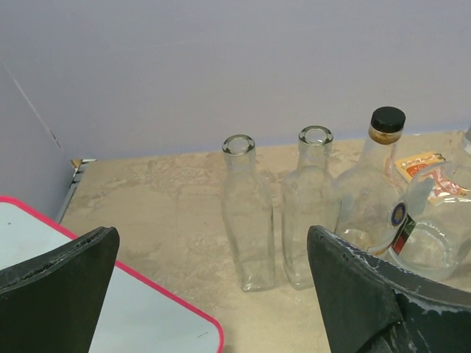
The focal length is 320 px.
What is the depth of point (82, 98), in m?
0.601
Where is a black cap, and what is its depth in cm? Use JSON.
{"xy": [388, 115], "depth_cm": 29.0}
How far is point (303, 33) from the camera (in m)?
0.498
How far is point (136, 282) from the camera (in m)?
0.338
